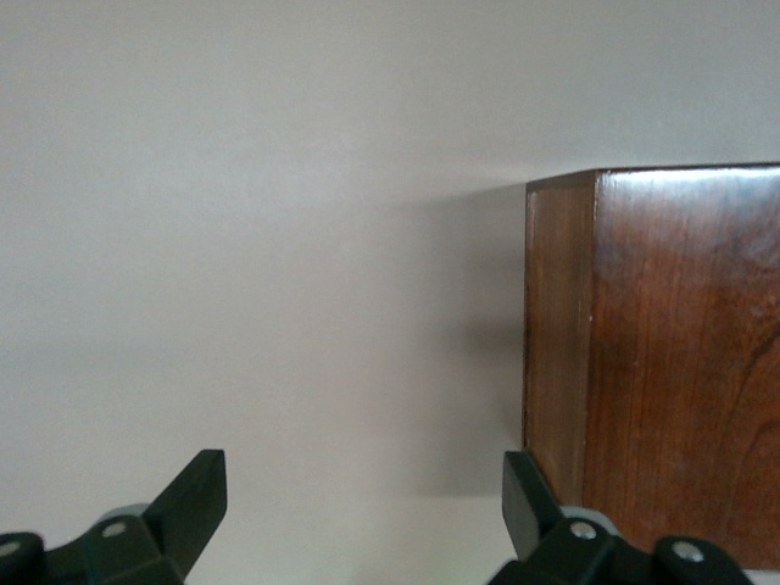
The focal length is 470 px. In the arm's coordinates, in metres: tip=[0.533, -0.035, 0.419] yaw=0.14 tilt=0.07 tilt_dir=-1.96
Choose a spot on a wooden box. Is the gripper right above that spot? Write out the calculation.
Wooden box: pixel (651, 421)
Going straight down, the gripper lands at: (397, 296)
Offset right in the picture ≈ 0.212 m
Offset up in the picture ≈ -0.074 m
Picture right, in the arm's axes = (cos(yaw), sin(yaw)) = (cos(0.14), sin(0.14)) = (0.990, 0.140)
Picture up, in the arm's axes = (-sin(yaw), cos(yaw)) = (-0.140, 0.990)
Move = offset right × picture right + offset up × picture up = 0.212 × (0.990, 0.140) + (-0.074) × (-0.140, 0.990) = (0.220, -0.044) m
Goal = tip + move = (0.533, -0.035) + (0.220, -0.044) = (0.753, -0.079) m
Distance to move = √(0.220² + (-0.044)²) = 0.224 m
Lined up (within 0.02 m)? 0.224 ≥ 0.02, so no
